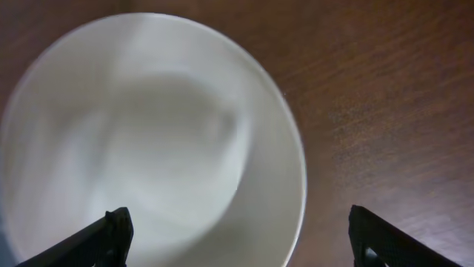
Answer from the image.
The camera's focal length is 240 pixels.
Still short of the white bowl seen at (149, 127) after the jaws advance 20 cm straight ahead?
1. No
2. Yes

1.

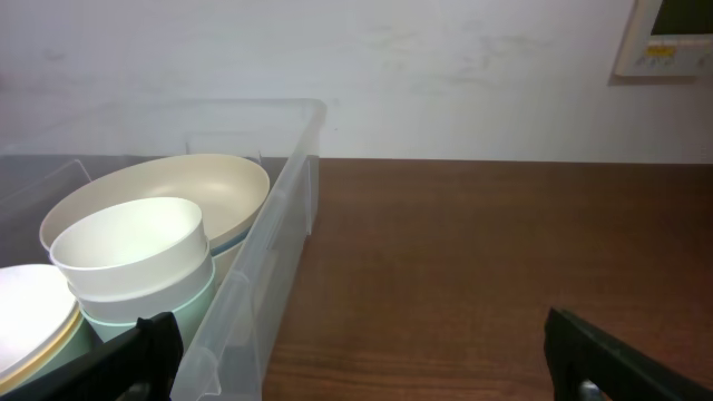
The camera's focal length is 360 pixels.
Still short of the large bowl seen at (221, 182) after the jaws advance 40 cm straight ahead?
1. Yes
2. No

2.

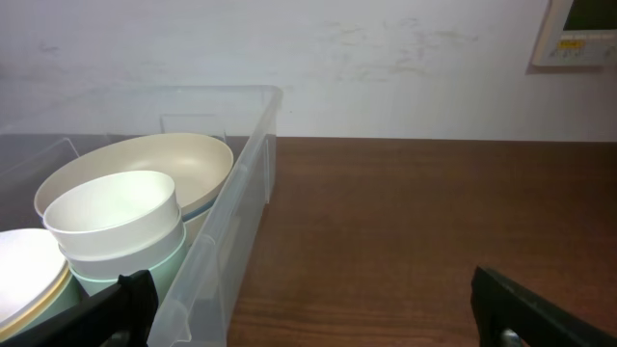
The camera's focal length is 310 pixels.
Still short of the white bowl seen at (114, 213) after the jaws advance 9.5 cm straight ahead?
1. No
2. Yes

2.

